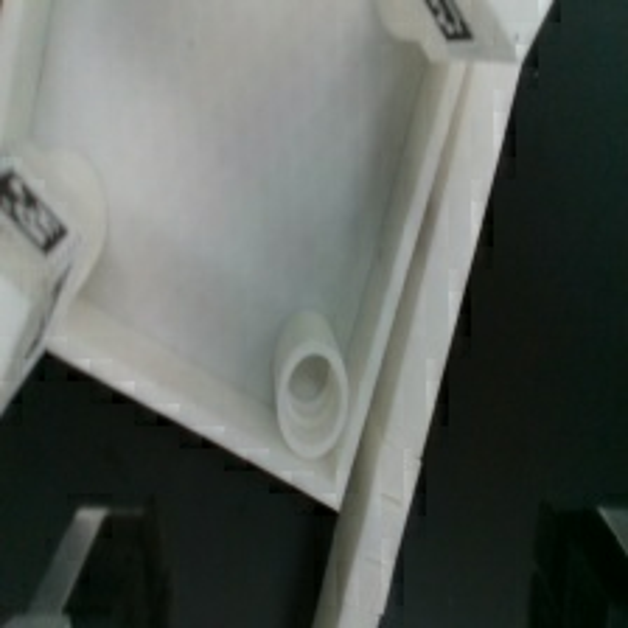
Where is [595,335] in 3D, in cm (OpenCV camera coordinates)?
(15.8, 0.8, 25.3)

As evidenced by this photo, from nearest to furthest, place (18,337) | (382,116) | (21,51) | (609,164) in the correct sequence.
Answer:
(18,337)
(21,51)
(382,116)
(609,164)

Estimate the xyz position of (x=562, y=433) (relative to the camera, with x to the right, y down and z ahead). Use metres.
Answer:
(0.143, 0.041, 0.261)

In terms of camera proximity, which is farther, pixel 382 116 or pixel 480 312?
pixel 480 312

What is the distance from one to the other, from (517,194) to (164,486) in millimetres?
201

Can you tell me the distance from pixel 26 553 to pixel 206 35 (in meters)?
0.169

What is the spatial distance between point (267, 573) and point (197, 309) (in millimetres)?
94

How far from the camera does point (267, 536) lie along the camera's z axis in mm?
242

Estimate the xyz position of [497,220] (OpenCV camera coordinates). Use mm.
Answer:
(93, -26, 231)

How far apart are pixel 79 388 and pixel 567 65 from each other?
25.5 centimetres

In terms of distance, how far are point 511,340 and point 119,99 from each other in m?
0.209

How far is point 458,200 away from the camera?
0.647ft

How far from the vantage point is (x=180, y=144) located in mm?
198

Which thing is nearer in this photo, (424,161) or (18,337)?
(18,337)

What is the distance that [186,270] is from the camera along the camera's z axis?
0.208m

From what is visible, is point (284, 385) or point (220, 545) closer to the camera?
point (284, 385)

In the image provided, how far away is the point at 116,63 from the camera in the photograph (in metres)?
0.189

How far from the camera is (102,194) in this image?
0.195 meters

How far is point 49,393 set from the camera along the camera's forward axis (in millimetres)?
209

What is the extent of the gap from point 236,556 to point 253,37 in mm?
151

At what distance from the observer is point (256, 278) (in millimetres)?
215

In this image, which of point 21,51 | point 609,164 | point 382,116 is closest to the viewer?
point 21,51

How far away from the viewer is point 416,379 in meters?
0.208
